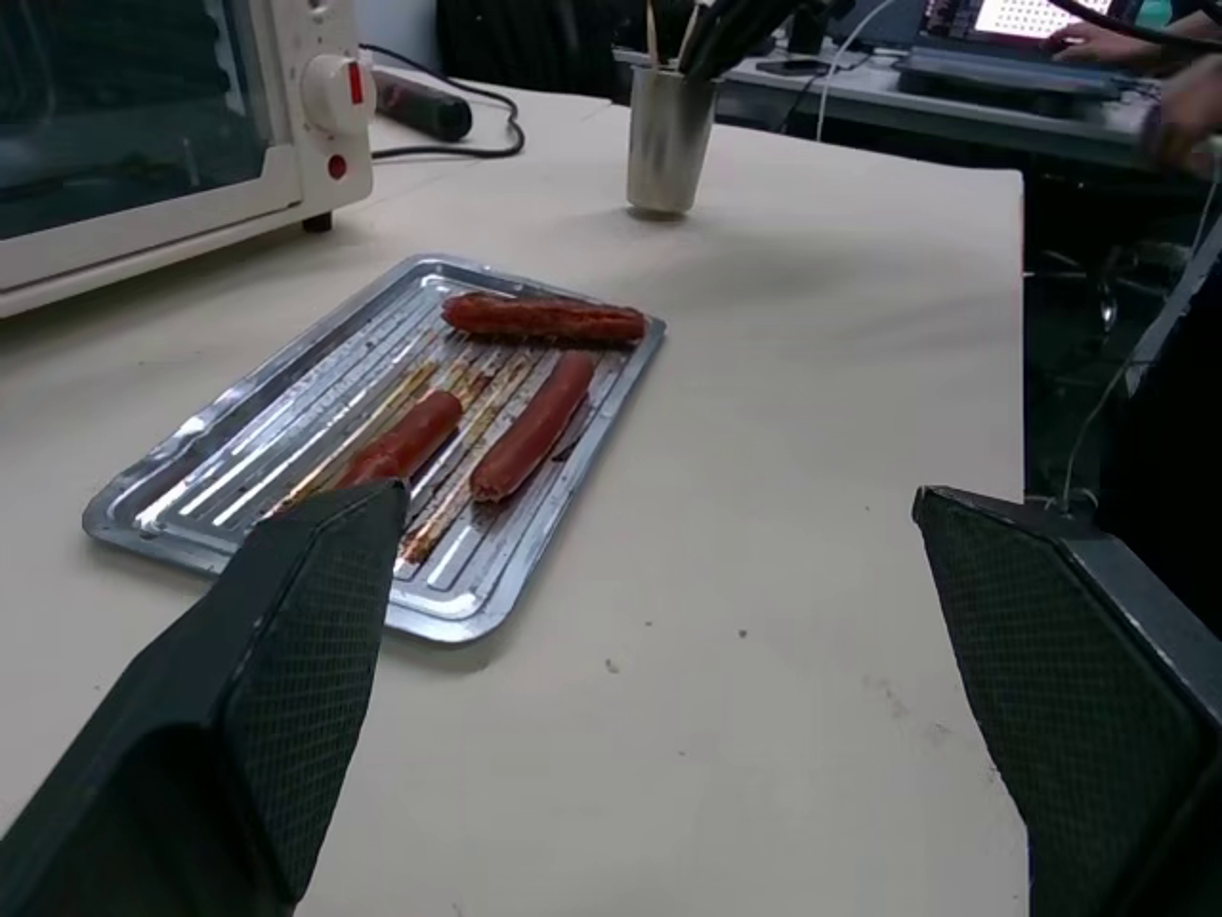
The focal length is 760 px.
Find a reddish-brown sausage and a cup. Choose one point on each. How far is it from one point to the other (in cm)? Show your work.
Reddish-brown sausage: at (405, 447), depth ≈ 25.6 cm
Cup: at (673, 106), depth ≈ 46.7 cm
Difference across the image ≈ 24.3 cm
Depth difference = 46.7 - 25.6 = 21.1 cm
Distance = √(difference across the image² + depth difference²) = √(24.3² + 21.1²) = 32.2 cm
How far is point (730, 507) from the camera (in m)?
0.266
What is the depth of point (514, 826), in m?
0.165
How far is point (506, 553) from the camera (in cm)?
23.3
